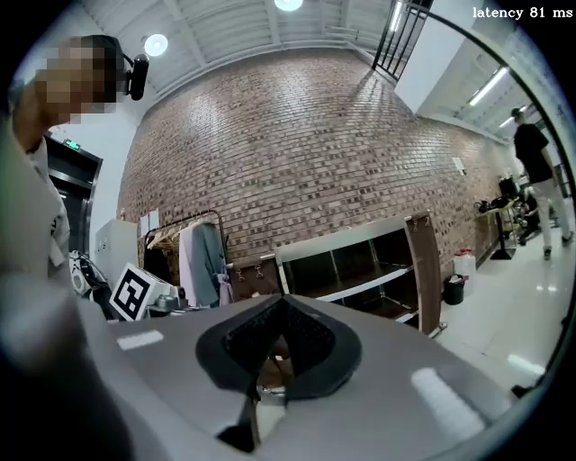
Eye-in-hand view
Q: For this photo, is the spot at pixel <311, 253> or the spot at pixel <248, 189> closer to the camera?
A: The spot at pixel <311, 253>.
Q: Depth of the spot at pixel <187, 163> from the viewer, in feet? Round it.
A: 5 feet.
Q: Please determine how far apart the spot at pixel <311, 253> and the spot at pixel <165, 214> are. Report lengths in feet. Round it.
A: 6 feet.
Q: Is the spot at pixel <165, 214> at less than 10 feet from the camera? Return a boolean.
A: True
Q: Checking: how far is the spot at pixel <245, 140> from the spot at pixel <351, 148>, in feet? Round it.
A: 4 feet.
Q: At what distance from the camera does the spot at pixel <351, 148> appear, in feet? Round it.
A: 4 feet.
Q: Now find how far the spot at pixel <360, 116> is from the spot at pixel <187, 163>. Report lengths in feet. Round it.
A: 7 feet.
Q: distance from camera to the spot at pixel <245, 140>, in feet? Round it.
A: 5 feet.
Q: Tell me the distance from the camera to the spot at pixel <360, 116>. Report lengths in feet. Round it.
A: 4 feet.
